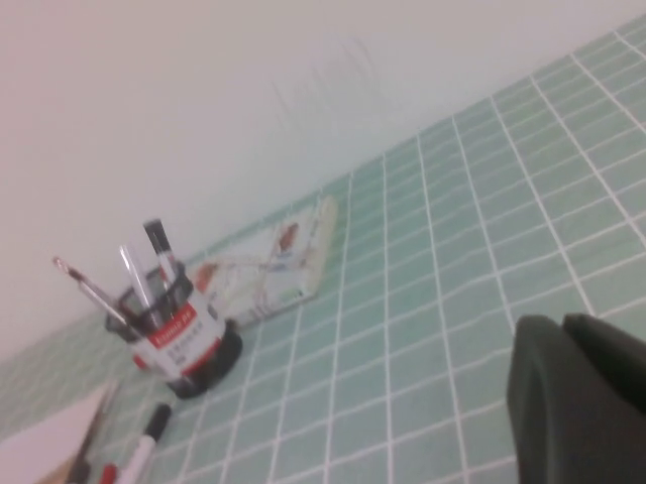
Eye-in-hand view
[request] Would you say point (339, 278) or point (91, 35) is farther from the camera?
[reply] point (91, 35)
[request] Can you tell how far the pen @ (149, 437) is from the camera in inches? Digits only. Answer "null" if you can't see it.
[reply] 21.2
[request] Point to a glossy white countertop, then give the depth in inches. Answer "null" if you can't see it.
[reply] null
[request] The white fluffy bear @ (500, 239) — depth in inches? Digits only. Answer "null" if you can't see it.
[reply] null
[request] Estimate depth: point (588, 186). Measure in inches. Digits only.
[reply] 18.4
